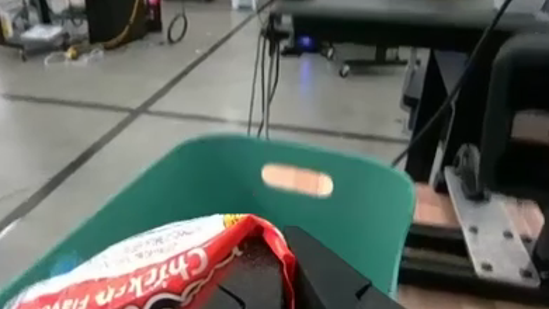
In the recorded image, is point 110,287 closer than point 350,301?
No

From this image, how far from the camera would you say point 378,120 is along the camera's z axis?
9.428 feet

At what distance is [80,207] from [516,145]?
199.7 cm

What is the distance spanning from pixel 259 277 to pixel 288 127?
8.802 feet

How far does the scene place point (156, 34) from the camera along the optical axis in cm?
446.6

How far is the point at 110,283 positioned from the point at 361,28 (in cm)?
77.9

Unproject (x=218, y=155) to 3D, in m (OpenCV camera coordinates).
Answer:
(-0.049, 0.001, 0.386)

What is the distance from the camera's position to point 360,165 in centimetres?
35.9

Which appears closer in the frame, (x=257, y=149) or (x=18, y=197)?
(x=257, y=149)

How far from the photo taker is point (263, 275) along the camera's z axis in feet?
0.259

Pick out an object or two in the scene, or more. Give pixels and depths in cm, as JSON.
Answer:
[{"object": "red-and-white food packet", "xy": [132, 292], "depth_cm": 9.2}]

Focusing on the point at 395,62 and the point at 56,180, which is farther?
the point at 395,62

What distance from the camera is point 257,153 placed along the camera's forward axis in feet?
1.263

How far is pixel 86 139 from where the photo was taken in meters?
2.475

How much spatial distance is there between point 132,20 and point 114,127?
1.864 metres

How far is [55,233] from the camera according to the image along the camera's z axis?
1.761m

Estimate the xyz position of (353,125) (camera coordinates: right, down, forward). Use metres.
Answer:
(0.464, -0.171, 2.800)

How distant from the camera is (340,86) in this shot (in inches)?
133.26
